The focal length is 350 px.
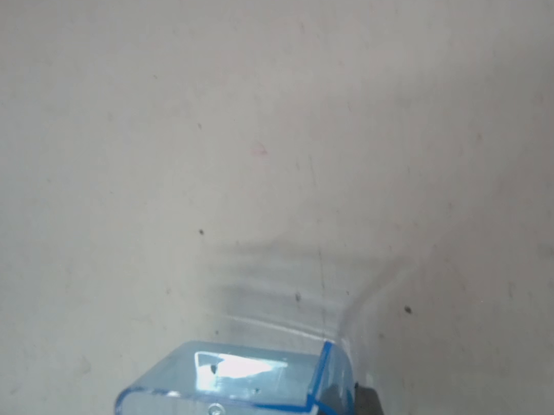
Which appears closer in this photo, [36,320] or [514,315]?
[514,315]

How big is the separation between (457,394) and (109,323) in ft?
0.40

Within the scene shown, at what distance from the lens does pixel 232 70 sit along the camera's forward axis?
0.11 meters

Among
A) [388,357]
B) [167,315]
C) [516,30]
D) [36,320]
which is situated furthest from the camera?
[36,320]

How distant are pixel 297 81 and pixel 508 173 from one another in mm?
65

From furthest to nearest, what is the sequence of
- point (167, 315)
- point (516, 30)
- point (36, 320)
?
1. point (36, 320)
2. point (167, 315)
3. point (516, 30)

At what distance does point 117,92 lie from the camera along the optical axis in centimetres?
12.8

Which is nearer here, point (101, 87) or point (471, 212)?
point (471, 212)

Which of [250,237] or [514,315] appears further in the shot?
[250,237]

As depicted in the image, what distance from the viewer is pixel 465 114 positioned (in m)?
0.09

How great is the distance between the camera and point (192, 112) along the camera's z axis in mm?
118

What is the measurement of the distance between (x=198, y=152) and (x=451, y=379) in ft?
0.34

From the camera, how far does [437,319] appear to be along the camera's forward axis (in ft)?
0.32

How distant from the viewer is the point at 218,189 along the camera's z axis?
11.7cm

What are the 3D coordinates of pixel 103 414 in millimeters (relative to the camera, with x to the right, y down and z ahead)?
(-66, 75, 143)

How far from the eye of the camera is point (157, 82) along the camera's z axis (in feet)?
0.40

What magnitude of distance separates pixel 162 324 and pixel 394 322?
0.08 m

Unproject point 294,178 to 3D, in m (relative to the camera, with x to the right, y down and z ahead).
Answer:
(0.006, -0.008, 0.107)

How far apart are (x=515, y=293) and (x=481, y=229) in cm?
1.9

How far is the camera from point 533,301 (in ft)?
0.28

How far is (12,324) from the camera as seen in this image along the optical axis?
0.16 metres

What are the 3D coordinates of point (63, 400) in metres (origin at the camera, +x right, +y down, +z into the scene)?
(-0.084, 0.072, 0.150)
